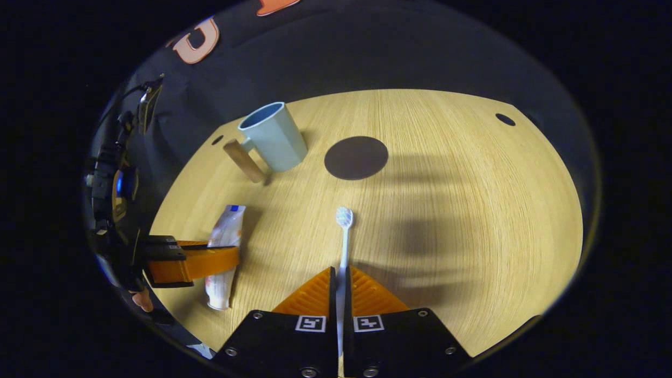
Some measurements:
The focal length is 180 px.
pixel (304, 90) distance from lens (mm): 420
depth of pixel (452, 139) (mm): 218
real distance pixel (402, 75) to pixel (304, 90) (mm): 274
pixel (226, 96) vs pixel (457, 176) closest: pixel (457, 176)
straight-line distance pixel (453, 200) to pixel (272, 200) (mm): 234
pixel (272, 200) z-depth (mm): 233
